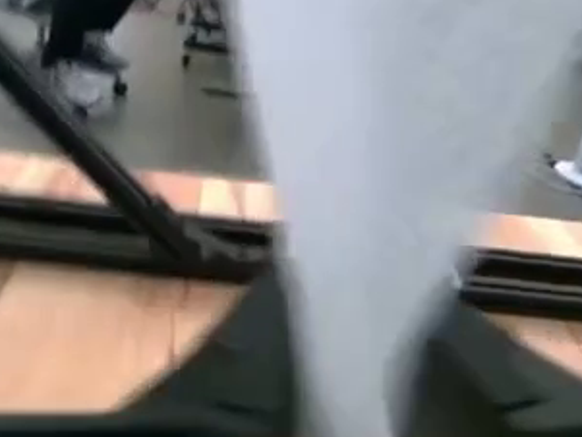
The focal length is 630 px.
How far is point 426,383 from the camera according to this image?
7.5cm

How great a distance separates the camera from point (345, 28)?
8.5 cm

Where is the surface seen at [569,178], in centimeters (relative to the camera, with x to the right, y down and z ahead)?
(118.1, -17.1, 268.9)

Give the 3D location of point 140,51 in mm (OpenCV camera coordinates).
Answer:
(-774, -860, 3155)

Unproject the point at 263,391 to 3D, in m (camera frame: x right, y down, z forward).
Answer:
(-0.003, 0.017, 0.063)

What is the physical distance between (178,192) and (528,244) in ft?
1.150

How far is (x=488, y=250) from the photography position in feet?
1.888

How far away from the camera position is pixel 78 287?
1.499ft

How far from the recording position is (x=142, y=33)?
11.213ft

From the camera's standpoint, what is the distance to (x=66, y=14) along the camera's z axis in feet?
7.305

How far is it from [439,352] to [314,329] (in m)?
0.022

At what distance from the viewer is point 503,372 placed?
0.068 m

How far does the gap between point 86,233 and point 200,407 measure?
1.520 ft

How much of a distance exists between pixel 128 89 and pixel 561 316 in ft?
7.996

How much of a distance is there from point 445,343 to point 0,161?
0.605 m

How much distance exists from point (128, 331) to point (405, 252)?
1.203 feet

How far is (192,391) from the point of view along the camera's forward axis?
0.205 feet

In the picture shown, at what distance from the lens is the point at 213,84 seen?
9.555 feet
